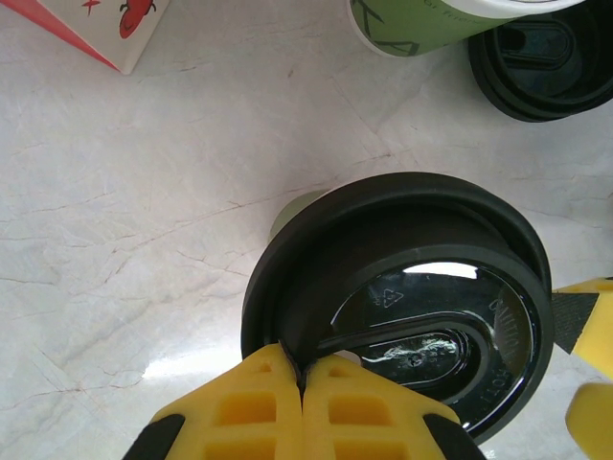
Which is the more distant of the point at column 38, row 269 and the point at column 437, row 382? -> the point at column 38, row 269
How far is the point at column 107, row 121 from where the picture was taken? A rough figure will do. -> 20 centimetres
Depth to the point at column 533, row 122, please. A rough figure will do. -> 22 centimetres
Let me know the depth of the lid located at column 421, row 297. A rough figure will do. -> 9 centimetres
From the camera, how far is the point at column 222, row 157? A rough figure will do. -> 22 centimetres
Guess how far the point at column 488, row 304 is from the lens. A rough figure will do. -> 9 centimetres
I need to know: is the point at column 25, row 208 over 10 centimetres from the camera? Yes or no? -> yes
